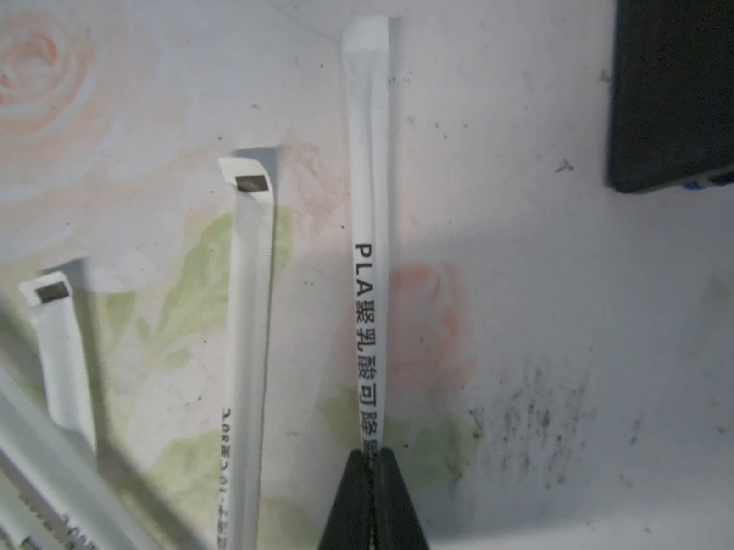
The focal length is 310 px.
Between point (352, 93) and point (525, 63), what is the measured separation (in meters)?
0.060

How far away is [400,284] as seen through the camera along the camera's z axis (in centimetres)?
10.3

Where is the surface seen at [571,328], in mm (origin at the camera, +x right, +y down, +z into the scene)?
(68, 17, 103)

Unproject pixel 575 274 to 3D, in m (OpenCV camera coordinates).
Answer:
(0.070, 0.000, 0.104)

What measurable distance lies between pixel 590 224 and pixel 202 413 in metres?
0.142

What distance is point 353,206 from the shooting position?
0.338 ft

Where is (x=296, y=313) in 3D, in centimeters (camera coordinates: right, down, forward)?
(-2.3, 1.2, 10.2)

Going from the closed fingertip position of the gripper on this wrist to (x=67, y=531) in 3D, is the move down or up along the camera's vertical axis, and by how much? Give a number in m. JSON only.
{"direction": "down", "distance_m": 0.019}

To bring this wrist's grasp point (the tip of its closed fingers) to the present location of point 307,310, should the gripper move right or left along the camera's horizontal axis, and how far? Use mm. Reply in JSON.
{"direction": "left", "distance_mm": 19}

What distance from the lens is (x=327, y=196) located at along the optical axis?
0.104 m

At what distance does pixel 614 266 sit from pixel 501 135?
0.056 m

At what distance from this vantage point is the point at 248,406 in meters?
0.099

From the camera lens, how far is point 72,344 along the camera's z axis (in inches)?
3.82

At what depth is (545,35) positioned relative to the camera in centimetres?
10.9

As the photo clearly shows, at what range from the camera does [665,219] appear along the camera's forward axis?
0.106 m

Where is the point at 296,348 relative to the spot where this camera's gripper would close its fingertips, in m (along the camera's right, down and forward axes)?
(-0.023, -0.031, 0.007)

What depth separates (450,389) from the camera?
0.101 m

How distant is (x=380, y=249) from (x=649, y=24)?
0.106m

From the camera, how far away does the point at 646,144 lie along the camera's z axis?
3.81 inches

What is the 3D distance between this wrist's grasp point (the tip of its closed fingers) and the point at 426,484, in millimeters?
23

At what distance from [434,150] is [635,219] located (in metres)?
0.071

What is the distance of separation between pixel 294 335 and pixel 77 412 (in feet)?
0.236
